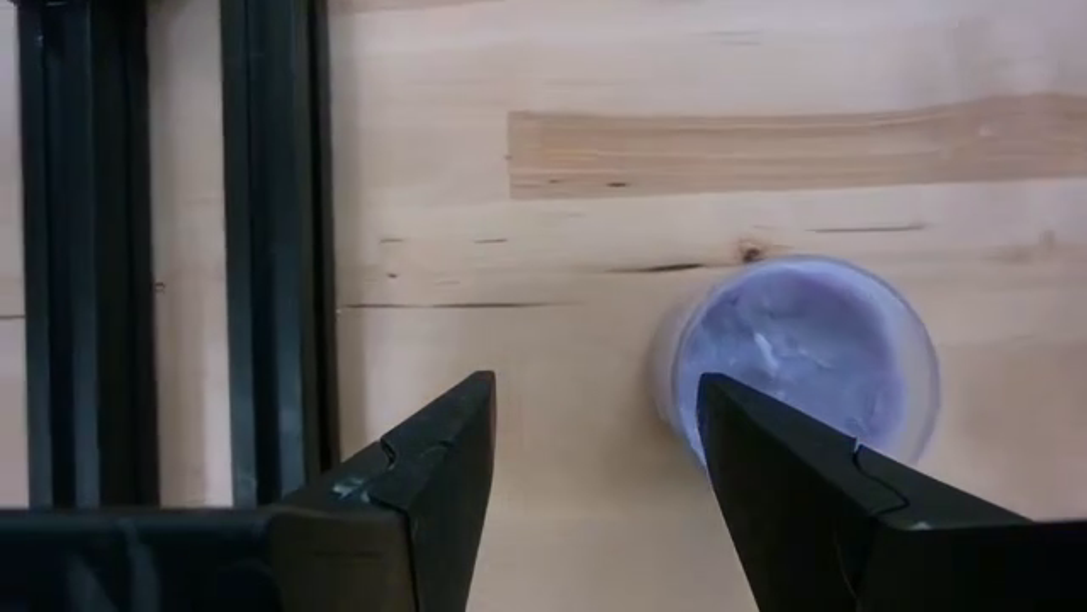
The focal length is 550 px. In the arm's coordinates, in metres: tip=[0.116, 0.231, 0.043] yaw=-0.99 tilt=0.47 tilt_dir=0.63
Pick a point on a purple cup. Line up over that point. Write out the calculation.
Purple cup: at (799, 347)
Spot straight below the gripper: (588, 397)
Gap right in the image ≈ 0.047 m
Gap up in the image ≈ 0.012 m
Image right, in the arm's axes = (cos(yaw), sin(yaw)) = (cos(-0.99), sin(-0.99)) = (0.549, -0.836)
Image up, in the arm's axes = (-sin(yaw), cos(yaw)) = (0.836, 0.549)
Move = gap right · image right + gap up · image up = 0.047 · (0.549, -0.836) + 0.012 · (0.836, 0.549) = (0.036, -0.033) m
Goal = tip + move = (0.116, 0.231) + (0.036, -0.033) = (0.152, 0.198) m
Distance to move = √(0.036² + (-0.033)²) = 0.049 m
Lined up already (within 0.02 m)? 0.049 ≥ 0.02, so no
